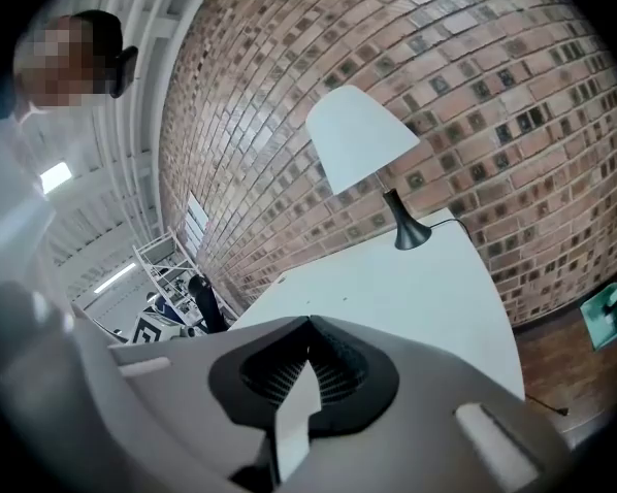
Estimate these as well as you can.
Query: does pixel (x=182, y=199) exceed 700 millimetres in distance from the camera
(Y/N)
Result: Y
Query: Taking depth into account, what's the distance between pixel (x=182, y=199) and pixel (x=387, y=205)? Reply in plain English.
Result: I'd say 1666 millimetres.
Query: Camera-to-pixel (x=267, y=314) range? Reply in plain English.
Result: Its depth is about 517 millimetres.
